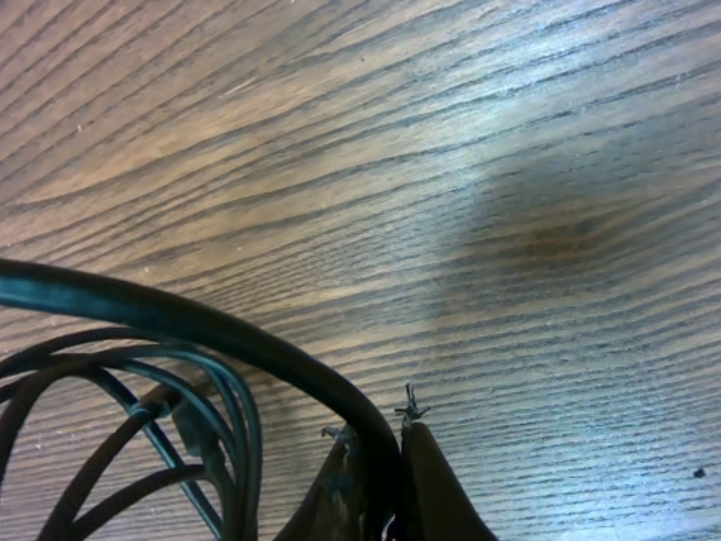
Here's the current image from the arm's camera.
The spot at pixel x=96, y=391 and the spot at pixel x=553, y=86: which is further from the camera?
The spot at pixel x=96, y=391.

How long would a straight line from the spot at pixel x=27, y=193 to the spot at pixel x=96, y=391 be, in metres?
About 0.082 m.

What's the depth to the spot at pixel x=703, y=370, in metres?
About 0.125 m.

does the spot at pixel x=27, y=193 sit further than 0.3 m away from the lens
Reply YES or NO.
NO.

Where along the depth axis is the spot at pixel x=286, y=499, counting from the camera, in metres?
About 0.181 m.

